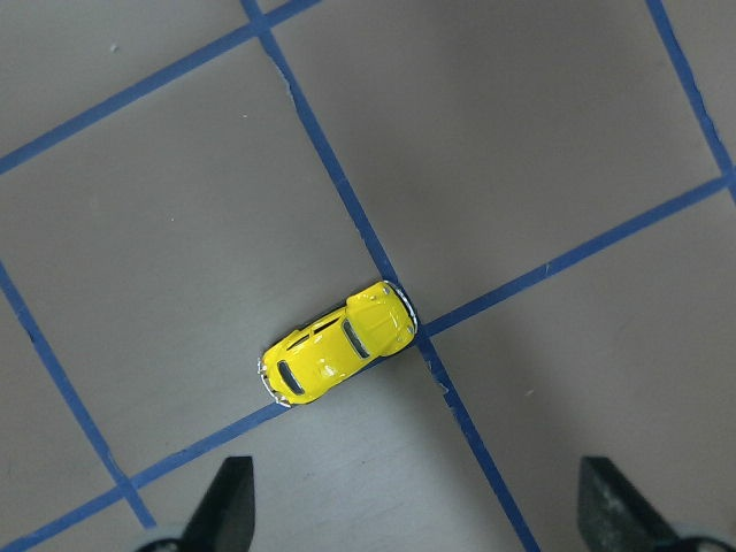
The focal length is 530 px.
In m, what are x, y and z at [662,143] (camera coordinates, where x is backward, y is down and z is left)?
(-0.326, -0.081, -0.178)

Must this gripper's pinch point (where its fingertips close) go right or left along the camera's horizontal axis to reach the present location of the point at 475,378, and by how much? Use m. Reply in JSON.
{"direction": "right", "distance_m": 0.055}

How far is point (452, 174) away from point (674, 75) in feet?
0.479

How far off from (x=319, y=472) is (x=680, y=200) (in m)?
0.290

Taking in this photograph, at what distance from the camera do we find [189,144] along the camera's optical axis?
32.2cm

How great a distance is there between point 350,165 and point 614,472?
9.31 inches

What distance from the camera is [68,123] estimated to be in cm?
31.9

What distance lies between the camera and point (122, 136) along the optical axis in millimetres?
320

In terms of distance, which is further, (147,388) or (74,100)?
(147,388)

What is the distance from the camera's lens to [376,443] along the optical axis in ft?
1.154

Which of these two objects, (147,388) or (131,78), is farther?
(147,388)

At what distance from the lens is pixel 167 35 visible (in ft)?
1.024

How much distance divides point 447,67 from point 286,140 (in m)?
0.106

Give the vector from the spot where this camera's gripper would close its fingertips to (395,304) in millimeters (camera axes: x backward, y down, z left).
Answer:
(-156, -41, -1)

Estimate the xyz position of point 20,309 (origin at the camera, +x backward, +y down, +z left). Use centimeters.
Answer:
(-33.4, 2.2, 22.3)

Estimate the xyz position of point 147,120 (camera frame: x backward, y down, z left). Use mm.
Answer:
(-319, -93, 135)

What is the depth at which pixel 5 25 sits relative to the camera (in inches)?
12.19

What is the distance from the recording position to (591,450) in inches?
13.97

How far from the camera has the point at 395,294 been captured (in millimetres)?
323

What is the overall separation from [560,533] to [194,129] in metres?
0.357

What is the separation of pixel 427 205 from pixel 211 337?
160 mm

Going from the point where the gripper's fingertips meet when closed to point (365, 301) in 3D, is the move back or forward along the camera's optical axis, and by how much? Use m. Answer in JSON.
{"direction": "forward", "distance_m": 0.155}

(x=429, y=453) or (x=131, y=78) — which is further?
(x=429, y=453)

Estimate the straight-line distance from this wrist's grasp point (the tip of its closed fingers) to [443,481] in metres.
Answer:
0.214

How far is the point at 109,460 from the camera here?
35.0 centimetres
